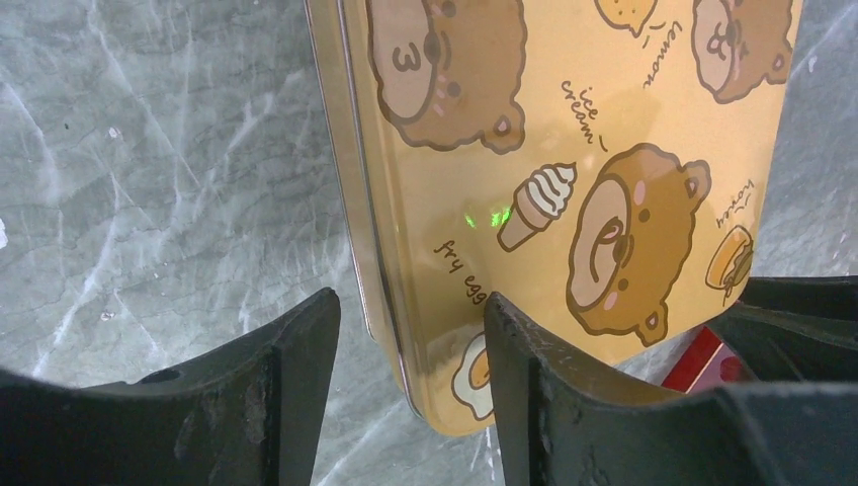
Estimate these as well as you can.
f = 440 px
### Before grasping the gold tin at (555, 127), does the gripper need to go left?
No

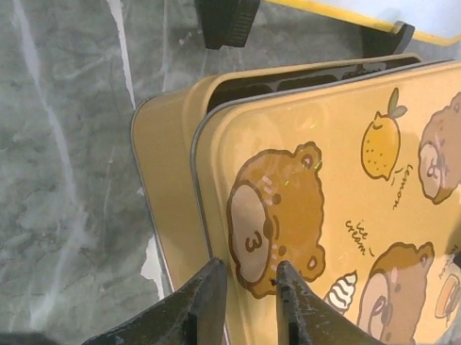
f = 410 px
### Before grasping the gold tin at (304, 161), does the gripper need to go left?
No

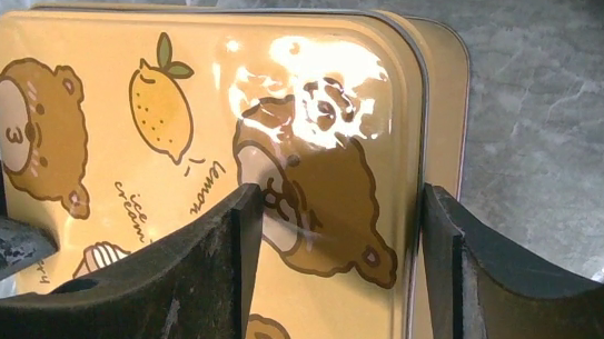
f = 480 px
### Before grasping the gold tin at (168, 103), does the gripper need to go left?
Yes

